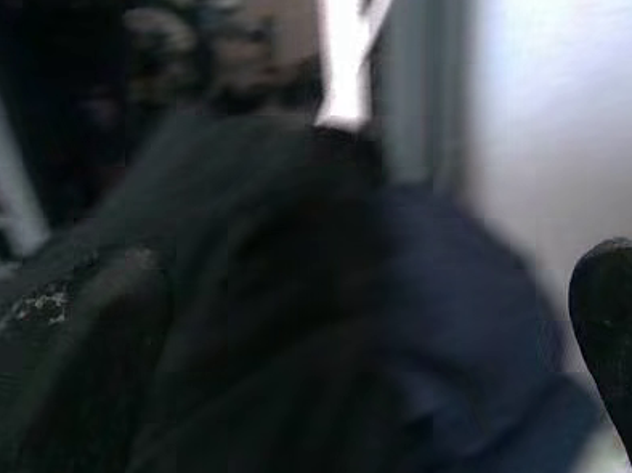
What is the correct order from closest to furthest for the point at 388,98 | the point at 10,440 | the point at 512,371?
the point at 10,440 → the point at 512,371 → the point at 388,98

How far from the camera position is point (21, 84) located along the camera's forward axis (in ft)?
3.335

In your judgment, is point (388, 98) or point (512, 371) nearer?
point (512, 371)

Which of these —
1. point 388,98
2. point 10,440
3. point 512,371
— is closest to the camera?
point 10,440

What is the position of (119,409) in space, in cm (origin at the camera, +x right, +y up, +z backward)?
(-2.4, -2.1, -8.1)

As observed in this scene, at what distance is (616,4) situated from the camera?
1.946 ft

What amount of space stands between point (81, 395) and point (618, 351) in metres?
0.068

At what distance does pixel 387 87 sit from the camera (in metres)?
0.720

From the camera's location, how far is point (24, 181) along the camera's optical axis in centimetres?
102.6

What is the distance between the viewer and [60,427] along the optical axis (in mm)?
66

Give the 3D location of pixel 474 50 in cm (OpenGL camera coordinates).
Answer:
(16.5, 19.4, -67.7)

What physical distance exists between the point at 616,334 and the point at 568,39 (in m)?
0.618

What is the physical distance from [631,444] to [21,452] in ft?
0.240

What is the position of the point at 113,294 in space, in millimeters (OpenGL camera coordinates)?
(-25, -7, -81)

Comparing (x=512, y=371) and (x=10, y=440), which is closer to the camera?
(x=10, y=440)

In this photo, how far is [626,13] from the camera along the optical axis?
1.952 ft

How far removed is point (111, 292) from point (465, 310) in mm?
138

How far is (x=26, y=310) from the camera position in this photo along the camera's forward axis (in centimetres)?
7.6

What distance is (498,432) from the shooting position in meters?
0.186

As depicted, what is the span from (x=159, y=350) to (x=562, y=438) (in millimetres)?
143

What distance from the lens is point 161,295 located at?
0.099 meters
